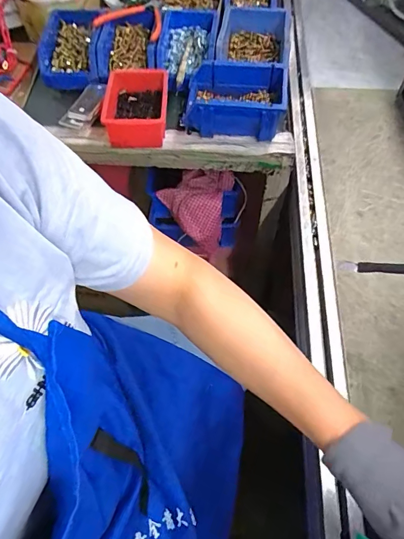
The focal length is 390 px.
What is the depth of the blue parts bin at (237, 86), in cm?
63.7
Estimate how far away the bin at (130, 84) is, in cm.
65.2
